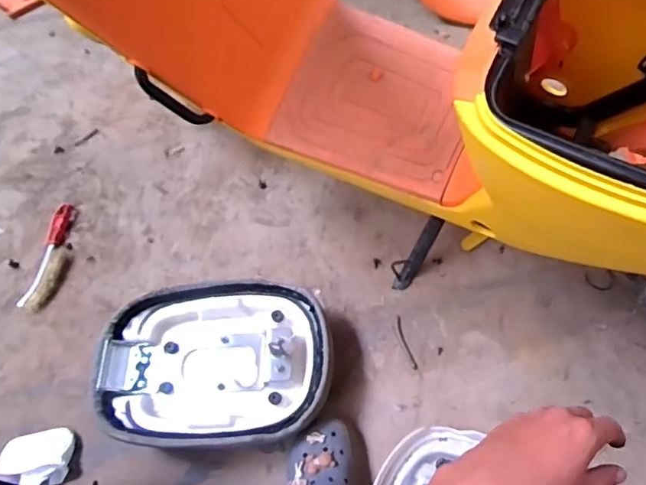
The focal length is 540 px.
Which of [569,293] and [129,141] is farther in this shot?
[129,141]

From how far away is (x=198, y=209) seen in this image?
113.4 cm

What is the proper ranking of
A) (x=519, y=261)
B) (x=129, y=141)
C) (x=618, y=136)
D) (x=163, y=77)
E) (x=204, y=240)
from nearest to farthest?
1. (x=618, y=136)
2. (x=163, y=77)
3. (x=519, y=261)
4. (x=204, y=240)
5. (x=129, y=141)

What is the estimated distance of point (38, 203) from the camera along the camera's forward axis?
1.164 m

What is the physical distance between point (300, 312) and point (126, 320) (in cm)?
27.1

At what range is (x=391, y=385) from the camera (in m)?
0.889

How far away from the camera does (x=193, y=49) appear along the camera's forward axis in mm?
867

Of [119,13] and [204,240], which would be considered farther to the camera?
[204,240]

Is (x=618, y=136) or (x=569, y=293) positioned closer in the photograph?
(x=618, y=136)

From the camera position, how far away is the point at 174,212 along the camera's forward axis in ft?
3.732

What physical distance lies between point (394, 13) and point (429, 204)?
2.313ft

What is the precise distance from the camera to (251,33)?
2.939 ft

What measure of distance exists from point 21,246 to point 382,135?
73.5 centimetres

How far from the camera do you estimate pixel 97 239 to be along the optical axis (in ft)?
3.665

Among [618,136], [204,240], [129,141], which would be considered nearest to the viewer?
[618,136]

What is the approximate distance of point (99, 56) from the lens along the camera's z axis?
1.365m

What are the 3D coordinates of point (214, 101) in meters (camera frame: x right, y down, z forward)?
(-0.161, -0.217, 0.903)

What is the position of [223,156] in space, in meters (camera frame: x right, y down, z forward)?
(-0.199, -0.178, 1.212)

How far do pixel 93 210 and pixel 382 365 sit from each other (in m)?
0.648

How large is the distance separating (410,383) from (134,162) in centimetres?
73.7

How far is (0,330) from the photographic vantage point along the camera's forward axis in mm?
1049

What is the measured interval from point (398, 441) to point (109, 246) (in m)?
0.658

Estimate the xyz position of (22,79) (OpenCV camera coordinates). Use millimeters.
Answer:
(-644, -353, 1346)
